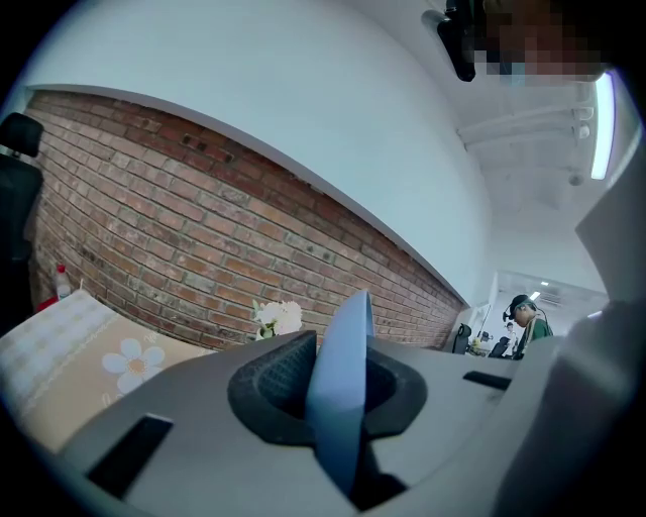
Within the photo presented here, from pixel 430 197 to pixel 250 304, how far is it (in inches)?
42.96

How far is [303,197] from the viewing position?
0.625 m

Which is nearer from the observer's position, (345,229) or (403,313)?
(345,229)

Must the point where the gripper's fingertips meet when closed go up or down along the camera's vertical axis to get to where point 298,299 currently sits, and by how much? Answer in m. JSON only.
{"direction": "down", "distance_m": 0.141}

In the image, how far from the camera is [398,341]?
1113mm

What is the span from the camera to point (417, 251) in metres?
0.783

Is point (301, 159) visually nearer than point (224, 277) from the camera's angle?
Yes

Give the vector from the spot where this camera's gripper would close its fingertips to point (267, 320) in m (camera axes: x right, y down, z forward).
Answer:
(-0.135, 0.092, 0.213)

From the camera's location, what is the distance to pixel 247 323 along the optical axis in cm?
59.4

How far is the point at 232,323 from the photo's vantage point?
56.6cm

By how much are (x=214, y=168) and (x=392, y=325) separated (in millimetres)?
1381

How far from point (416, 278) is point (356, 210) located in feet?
2.632

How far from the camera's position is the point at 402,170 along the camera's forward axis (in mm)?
631

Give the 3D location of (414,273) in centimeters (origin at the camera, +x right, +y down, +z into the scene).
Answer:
(68.6, 12.2, 105.2)

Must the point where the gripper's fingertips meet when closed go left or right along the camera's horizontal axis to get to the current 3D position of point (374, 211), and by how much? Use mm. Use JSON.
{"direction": "right", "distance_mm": 208}

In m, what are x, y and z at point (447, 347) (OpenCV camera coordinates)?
(1.911, 1.402, 1.759)

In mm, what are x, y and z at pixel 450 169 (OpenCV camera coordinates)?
(917, -637, 821)

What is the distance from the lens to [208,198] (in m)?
0.469

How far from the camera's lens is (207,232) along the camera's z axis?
48.6cm

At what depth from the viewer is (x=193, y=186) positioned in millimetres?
436

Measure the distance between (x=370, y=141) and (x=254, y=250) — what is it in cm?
66.0

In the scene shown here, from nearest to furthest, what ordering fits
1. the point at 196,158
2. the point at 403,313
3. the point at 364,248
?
1. the point at 196,158
2. the point at 364,248
3. the point at 403,313

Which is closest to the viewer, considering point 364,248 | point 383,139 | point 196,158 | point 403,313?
point 196,158

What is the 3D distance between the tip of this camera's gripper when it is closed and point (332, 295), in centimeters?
66.4

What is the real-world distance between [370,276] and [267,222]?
2.028ft

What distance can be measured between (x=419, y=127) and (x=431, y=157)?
18.9cm

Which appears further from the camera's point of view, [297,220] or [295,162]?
[297,220]
